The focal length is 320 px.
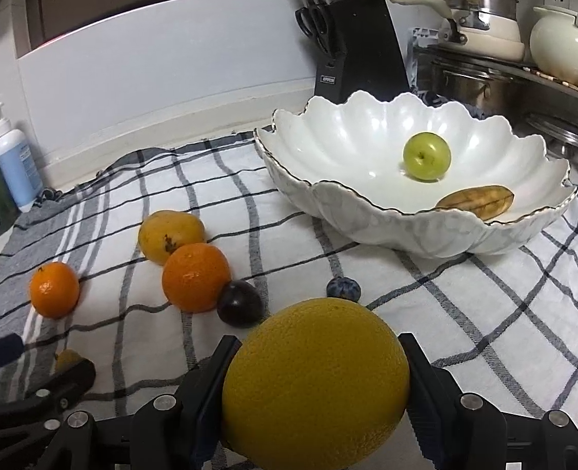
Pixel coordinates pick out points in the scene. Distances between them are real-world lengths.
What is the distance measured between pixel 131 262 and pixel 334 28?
16.37 inches

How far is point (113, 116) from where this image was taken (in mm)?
448

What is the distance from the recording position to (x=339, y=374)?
0.072 metres

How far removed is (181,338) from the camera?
0.594ft

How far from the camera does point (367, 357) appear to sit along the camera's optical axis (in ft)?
0.249

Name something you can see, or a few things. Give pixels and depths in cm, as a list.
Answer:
- large yellow citrus fruit (316, 388): 7.0 cm
- ridged yellow-brown fruit (477, 202): 21.6 cm
- green apple (426, 156): 27.1 cm
- white scalloped bowl (337, 144): 34.9 cm
- checked cloth (518, 325): 15.6 cm

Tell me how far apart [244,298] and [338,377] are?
11.5 centimetres

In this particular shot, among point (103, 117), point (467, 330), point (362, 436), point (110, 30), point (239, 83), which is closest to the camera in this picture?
point (362, 436)

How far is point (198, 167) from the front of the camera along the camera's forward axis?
39.0 cm

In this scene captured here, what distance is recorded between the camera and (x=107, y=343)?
181 millimetres

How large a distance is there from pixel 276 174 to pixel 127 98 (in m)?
0.395

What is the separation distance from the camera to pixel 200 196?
0.327 metres

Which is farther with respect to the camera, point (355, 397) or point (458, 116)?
point (458, 116)

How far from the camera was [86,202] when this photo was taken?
1.198 ft

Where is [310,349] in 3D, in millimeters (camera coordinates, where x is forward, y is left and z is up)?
(77, -5, -29)

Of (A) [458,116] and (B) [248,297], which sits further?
(A) [458,116]

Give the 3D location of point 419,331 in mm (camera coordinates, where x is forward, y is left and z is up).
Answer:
(167, -75, -56)

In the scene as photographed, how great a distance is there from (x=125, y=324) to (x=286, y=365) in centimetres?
16.7
